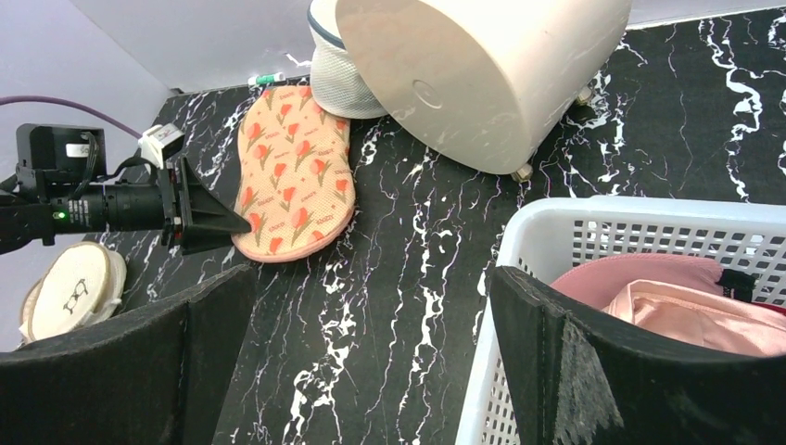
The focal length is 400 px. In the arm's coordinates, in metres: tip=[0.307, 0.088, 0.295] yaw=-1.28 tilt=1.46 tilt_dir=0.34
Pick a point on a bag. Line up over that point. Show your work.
Bag: at (291, 176)
Going straight down, the gripper lands at: (470, 371)
Offset right in the image ≈ -0.222 m
Offset up in the image ≈ 0.289 m
Image right, in the arm's axes = (cos(yaw), sin(yaw)) = (cos(-1.28), sin(-1.28)) = (0.287, -0.958)
Image up, in the arm's axes = (-sin(yaw), cos(yaw)) = (0.958, 0.287)
Move = offset right × image right + offset up × image up = -0.222 × (0.287, -0.958) + 0.289 × (0.958, 0.287) = (0.213, 0.296) m
Goal = tip + move = (0.307, 0.088) + (0.213, 0.296) = (0.520, 0.384) m
Distance to move = √(0.213² + 0.296²) = 0.365 m
Already lined up (within 0.02 m)? 0.365 ≥ 0.02, so no
